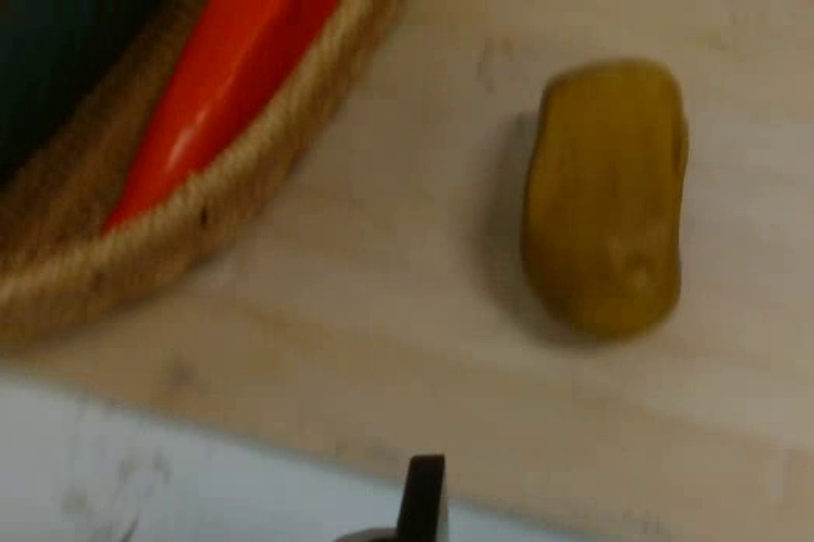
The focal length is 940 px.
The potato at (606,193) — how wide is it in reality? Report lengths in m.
Best guess: 0.05 meters.
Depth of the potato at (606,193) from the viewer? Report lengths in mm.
It's roughly 288 millimeters from the lens.
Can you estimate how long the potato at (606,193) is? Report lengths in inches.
4 inches or so.
